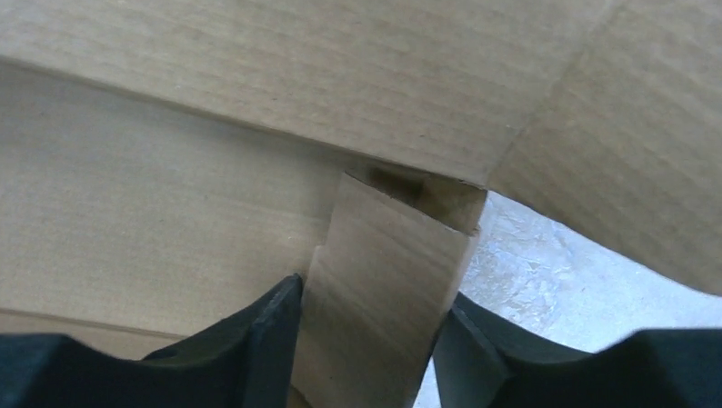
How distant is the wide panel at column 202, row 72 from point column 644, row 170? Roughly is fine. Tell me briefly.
Looks like 4 in.
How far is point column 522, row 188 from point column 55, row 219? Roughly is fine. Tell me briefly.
About 6 in apart.
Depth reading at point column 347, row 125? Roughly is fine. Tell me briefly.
The depth is 3 in.
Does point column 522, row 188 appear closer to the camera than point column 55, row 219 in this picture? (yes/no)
yes
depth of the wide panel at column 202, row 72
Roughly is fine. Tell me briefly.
It's 3 in away.
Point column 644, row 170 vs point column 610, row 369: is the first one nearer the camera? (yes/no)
no
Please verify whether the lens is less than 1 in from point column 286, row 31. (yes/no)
no
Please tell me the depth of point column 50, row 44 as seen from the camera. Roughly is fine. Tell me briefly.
Roughly 3 in from the viewpoint.
